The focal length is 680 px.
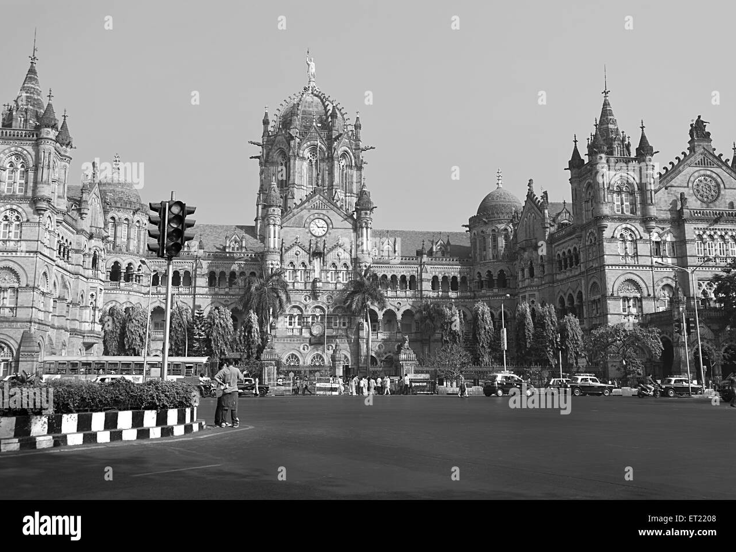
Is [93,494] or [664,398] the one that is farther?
[664,398]

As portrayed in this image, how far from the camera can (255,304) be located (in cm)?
6521

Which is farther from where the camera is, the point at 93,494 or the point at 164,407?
the point at 164,407

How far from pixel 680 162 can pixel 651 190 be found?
472cm

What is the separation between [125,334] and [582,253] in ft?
140

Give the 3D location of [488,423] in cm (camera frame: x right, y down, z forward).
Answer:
(343, 418, 1943)

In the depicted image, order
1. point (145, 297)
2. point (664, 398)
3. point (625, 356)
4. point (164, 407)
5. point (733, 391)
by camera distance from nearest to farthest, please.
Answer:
point (164, 407) → point (733, 391) → point (664, 398) → point (625, 356) → point (145, 297)

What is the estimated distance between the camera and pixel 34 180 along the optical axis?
56495mm

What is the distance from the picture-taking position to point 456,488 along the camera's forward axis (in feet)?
28.3

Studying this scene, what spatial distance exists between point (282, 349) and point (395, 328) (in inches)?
550

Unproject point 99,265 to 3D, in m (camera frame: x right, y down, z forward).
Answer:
(-27.17, -1.05, 69.43)

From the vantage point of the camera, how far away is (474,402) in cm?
3536

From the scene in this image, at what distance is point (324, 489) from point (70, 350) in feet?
193

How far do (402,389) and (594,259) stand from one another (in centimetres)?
2140

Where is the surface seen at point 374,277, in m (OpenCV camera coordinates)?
(0.64, 0.17, 68.87)

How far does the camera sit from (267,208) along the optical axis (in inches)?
2954

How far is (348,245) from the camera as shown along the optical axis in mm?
76442

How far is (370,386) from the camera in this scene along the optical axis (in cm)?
4947

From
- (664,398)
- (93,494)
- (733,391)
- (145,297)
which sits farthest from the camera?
(145,297)

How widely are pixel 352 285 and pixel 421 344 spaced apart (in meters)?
10.1

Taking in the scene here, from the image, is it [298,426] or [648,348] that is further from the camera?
[648,348]

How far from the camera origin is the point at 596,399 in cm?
3950
